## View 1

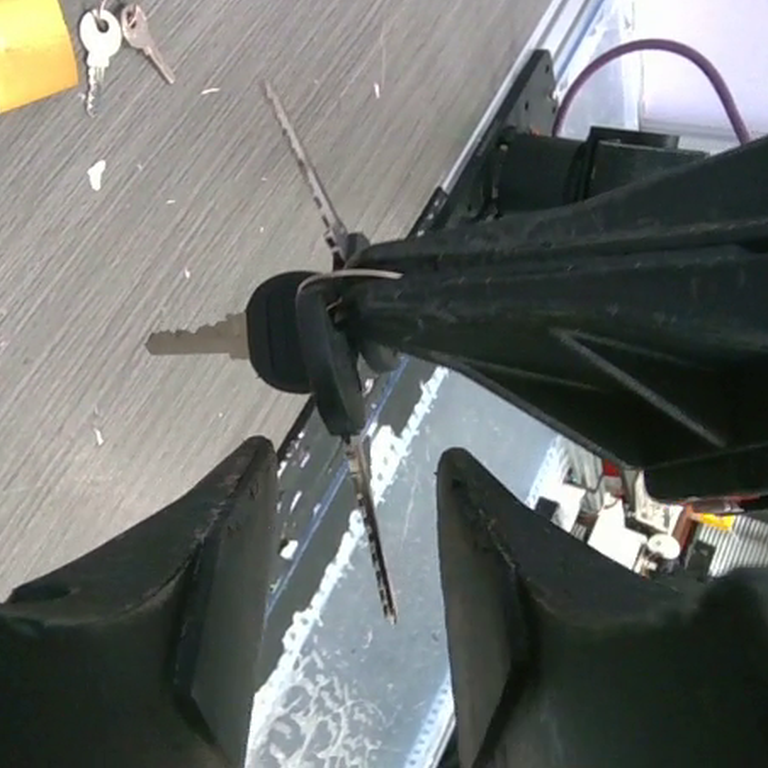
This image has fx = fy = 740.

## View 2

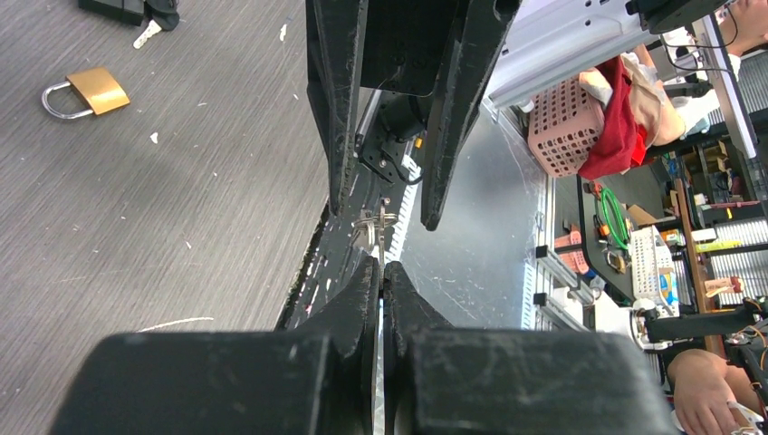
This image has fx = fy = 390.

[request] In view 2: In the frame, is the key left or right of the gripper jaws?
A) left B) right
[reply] A) left
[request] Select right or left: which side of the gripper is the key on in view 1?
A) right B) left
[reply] B) left
